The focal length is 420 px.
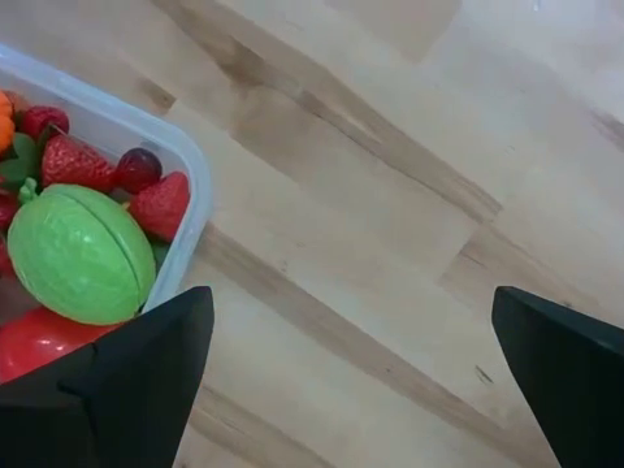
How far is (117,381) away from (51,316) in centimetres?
16.4

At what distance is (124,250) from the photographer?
0.585 ft

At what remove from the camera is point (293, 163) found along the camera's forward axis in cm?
22.9

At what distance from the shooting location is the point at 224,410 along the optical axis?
23.6 centimetres

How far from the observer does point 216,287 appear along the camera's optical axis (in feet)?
0.765

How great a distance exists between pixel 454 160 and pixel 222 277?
0.141 m

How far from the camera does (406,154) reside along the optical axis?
22.8cm

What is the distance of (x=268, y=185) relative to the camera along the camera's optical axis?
0.230 m

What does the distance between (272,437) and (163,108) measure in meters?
0.190

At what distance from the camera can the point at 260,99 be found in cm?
22.8

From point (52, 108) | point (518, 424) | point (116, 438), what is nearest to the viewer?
point (116, 438)

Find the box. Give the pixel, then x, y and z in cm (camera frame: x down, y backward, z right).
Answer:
(178, 183), at (-2.5, -21.2, -6.6)

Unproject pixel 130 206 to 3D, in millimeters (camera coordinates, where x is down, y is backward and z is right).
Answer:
(-14, -211, -89)

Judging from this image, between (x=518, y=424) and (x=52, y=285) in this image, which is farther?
(x=518, y=424)

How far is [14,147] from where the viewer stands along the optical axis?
19.6 centimetres

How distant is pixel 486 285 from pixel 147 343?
20.1cm

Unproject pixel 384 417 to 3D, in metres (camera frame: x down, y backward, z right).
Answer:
(0.103, -0.235, 0.040)

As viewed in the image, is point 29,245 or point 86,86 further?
point 86,86
